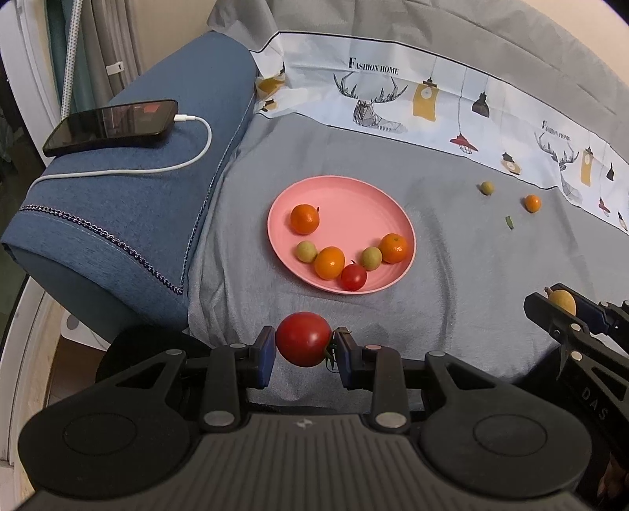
What's the distance from my viewpoint to the printed cloth backrest @ (433,102)? -> 618 millimeters.
Is the small orange @ (533,203) more remote from the camera than the phone @ (112,127)? Return a boolean. -> True
Say the depth of the pale green fruit @ (488,188). -> 489 millimeters.
Seen from the camera, which is farther off, the large red tomato @ (304,339) or the green leaf @ (510,222)? -> The green leaf.
Range to the surface at (505,368)? -> 310 millimeters.
